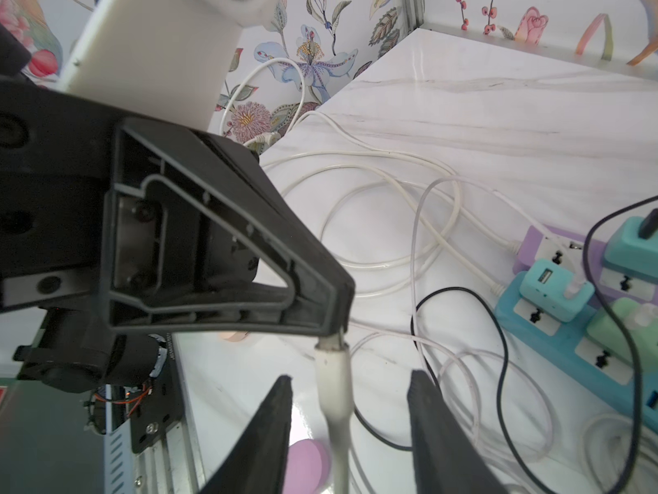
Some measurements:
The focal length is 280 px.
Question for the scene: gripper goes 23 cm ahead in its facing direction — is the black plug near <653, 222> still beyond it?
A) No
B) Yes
A)
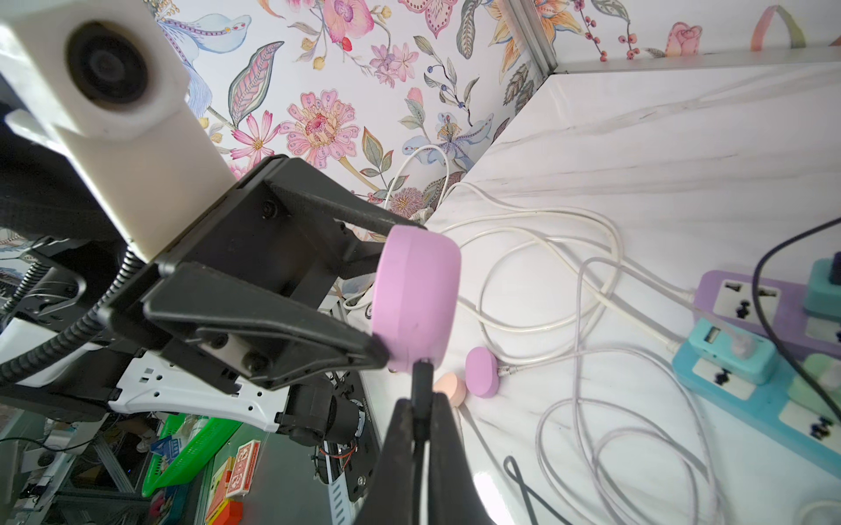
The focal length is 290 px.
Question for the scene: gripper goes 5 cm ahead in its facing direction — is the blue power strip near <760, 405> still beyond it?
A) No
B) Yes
B)
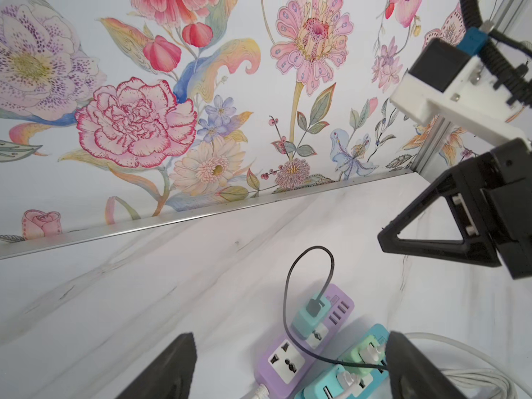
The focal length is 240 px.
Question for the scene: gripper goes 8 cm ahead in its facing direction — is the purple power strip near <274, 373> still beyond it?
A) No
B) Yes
B)
